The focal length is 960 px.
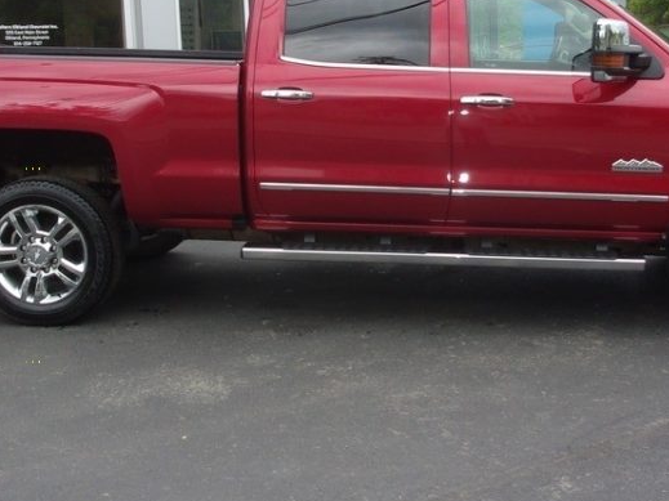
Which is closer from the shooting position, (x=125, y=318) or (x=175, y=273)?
(x=125, y=318)

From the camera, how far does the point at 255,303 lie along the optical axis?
20.2 feet

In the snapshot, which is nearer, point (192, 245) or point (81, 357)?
point (81, 357)

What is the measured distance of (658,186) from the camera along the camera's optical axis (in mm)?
4989

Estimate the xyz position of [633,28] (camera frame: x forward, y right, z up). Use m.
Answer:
(5.07, 1.62, 1.20)

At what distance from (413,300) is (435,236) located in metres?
0.80

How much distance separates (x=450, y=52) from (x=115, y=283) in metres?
2.32

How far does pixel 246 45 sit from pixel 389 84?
85 cm

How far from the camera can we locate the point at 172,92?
5.30 meters

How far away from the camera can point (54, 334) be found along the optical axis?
5.57 metres

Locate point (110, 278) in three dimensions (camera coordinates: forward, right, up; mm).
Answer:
(5592, -1273, -156)

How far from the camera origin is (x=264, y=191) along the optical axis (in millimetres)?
5347

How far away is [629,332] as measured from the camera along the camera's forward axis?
17.6 feet

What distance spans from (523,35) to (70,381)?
2962 millimetres

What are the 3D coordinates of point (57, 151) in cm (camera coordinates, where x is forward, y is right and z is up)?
(578, -164, 59)

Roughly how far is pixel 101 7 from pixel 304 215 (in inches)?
314

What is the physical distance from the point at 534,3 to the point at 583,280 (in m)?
2.18

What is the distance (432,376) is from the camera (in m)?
4.73

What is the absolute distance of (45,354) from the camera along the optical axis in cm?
521

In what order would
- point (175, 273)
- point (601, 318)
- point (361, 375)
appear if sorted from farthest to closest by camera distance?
point (175, 273) → point (601, 318) → point (361, 375)

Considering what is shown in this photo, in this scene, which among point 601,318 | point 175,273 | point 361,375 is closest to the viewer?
point 361,375

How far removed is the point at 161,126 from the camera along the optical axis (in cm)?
533
